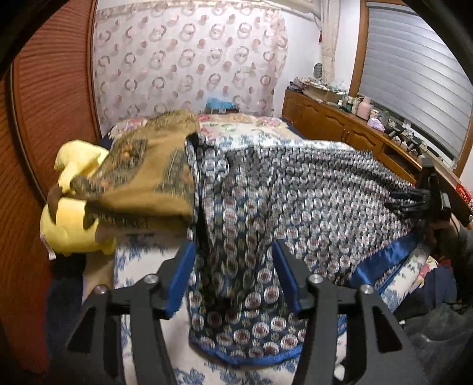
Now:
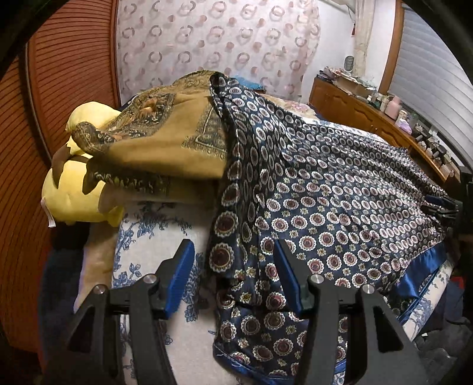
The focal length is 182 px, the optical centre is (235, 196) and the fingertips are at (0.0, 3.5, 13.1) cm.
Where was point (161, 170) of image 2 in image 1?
[139, 212]
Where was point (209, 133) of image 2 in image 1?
[172, 178]
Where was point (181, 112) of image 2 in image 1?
[152, 157]
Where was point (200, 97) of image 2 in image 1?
[167, 142]
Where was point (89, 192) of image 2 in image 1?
[88, 227]
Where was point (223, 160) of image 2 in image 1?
[183, 199]
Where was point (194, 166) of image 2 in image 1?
[162, 207]
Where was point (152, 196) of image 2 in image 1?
[136, 230]
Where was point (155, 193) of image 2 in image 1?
[138, 228]
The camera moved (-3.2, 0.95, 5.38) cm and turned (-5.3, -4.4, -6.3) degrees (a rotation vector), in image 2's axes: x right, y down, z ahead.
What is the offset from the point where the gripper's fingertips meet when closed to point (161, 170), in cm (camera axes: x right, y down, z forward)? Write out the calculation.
Same point in image 1: (139, 212)
Lens distortion: too large to triangulate
Depth by eye ≈ 13.8 cm
Right of the camera ≈ -6.0 cm
Down from the camera ≈ -2.1 cm
From the fingertips = (right, down, depth) - fingertips = (-6.0, -2.1, 13.8) - (0.0, 3.5, 13.1) = (-6.0, -5.6, 0.7) cm
Between the fingers? no
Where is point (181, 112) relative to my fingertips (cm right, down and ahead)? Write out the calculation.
Same point in image 1: (152, 157)
Lens distortion: too large to triangulate
Depth by eye ≈ 20.3 cm
Right of the camera ≈ -6.8 cm
Down from the camera ≈ -10.5 cm
From the fingertips = (right, down, depth) - fingertips = (-6.8, -10.5, 20.3) - (0.0, 3.5, 13.1) = (-6.8, -14.0, 7.2) cm
Between the fingers? no
